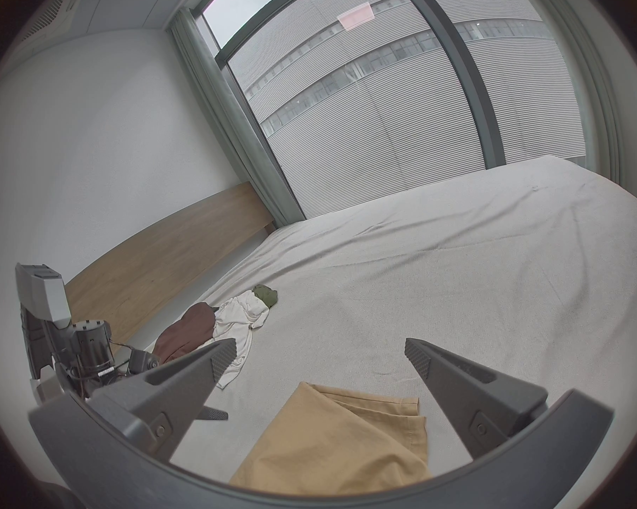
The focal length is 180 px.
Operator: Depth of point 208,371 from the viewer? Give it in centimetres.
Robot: 6.4 cm
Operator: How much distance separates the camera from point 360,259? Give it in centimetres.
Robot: 53.3 cm
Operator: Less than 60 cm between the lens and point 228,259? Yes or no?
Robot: no
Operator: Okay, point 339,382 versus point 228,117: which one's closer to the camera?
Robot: point 339,382
